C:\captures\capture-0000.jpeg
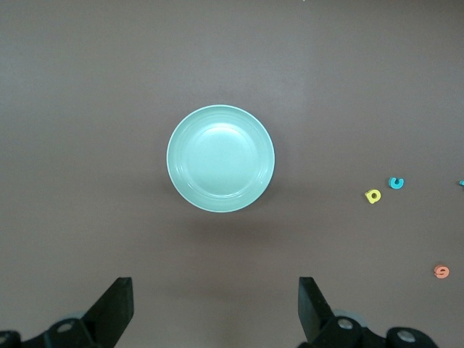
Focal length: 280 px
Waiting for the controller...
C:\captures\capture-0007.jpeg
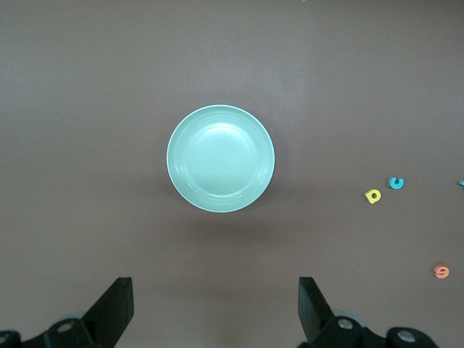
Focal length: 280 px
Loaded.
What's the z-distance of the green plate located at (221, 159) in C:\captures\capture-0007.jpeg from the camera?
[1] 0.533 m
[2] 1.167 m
1
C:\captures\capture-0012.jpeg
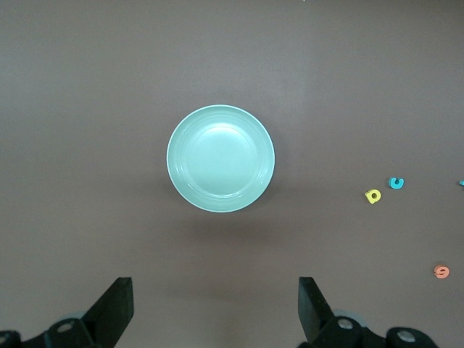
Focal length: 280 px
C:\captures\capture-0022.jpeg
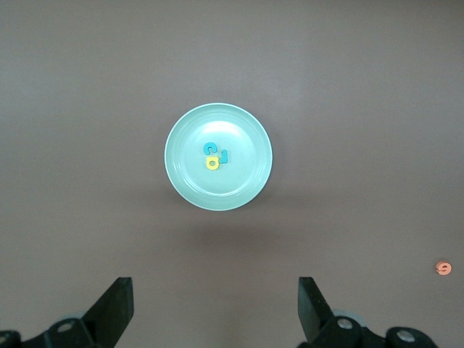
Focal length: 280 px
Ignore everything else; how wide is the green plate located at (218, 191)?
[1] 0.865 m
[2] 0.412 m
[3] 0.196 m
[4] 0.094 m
3
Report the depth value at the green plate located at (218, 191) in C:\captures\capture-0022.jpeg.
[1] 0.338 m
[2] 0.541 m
2
